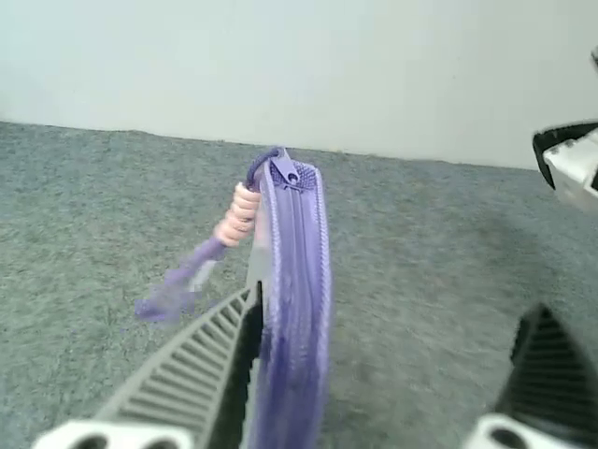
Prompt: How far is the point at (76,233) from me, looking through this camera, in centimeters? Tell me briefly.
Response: Around 41.6 cm.

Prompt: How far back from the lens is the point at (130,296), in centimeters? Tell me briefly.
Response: Close to 37.5 cm.

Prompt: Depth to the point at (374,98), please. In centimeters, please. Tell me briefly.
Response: It's about 56.4 cm away.

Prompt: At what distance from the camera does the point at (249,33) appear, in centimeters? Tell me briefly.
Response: 49.2 cm, roughly.

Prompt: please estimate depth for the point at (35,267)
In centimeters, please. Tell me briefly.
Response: 37.8 cm from the camera.

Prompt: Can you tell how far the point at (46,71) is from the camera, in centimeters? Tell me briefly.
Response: I'd say 48.7 cm.

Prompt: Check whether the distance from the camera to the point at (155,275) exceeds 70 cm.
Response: no

